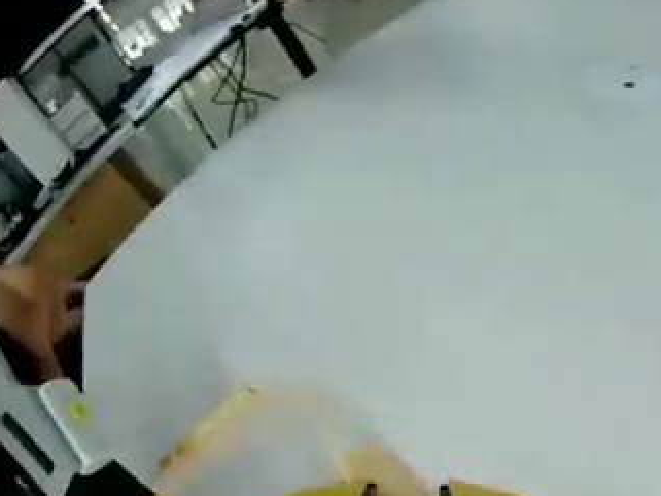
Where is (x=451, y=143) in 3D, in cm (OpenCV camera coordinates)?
(10.2, -9.3, 36.0)

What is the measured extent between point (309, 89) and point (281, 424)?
0.537 m

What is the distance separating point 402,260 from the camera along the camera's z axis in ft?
0.967

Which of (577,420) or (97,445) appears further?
(577,420)

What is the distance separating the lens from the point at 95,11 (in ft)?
13.835

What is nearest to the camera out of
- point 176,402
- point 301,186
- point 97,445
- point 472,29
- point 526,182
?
point 97,445

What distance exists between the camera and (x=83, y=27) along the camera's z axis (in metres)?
4.256

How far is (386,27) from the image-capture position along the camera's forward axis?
28.49 inches

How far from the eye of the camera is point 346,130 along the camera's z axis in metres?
0.477

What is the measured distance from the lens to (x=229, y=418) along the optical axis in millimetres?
281

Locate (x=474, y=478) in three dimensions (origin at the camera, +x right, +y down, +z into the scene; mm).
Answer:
(65, 107, 173)

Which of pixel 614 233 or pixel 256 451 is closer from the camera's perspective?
pixel 614 233

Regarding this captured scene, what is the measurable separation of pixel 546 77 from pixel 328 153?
0.238 metres

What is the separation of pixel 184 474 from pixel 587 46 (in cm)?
54.5

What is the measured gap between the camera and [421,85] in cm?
47.1

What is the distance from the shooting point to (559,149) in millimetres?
289

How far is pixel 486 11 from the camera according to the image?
1.862 feet

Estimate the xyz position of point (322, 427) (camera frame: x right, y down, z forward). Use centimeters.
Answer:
(-0.7, 10.3, 23.9)

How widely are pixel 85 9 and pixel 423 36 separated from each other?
5.489 m

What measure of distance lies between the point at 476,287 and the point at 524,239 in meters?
0.044

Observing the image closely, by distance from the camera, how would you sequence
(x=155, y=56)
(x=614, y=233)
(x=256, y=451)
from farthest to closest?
(x=155, y=56), (x=256, y=451), (x=614, y=233)

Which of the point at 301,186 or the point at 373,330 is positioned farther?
the point at 301,186

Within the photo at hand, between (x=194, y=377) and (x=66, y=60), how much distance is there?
564.7cm
